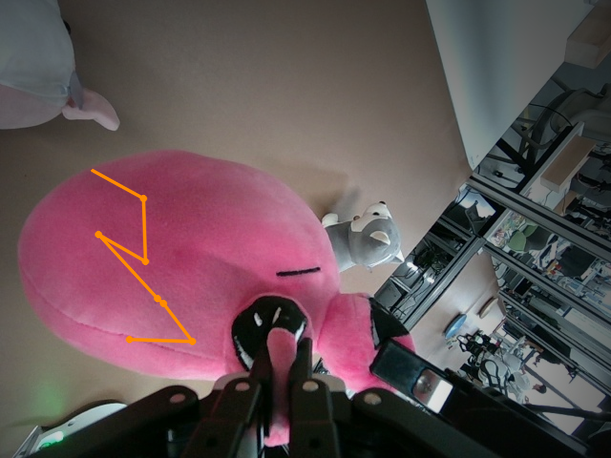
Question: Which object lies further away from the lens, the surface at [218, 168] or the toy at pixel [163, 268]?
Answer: surface at [218, 168]

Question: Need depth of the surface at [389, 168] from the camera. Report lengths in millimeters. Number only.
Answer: 842

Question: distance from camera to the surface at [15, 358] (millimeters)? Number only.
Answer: 517

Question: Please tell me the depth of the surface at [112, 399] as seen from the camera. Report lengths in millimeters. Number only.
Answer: 687

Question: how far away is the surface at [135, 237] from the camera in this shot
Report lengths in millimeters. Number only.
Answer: 181

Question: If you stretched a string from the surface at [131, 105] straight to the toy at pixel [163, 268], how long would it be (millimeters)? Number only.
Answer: 331

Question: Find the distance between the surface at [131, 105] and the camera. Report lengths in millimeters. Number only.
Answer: 429

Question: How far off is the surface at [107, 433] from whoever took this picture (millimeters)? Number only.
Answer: 94

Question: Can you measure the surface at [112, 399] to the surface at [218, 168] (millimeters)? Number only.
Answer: 672

